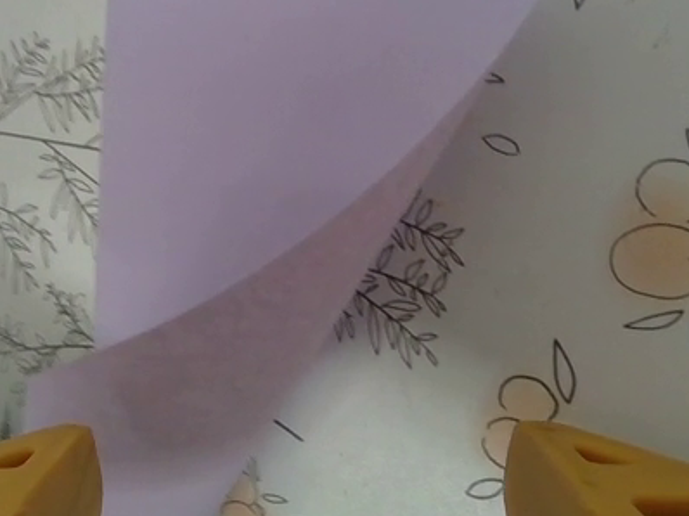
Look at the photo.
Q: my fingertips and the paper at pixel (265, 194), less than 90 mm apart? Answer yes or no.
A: yes
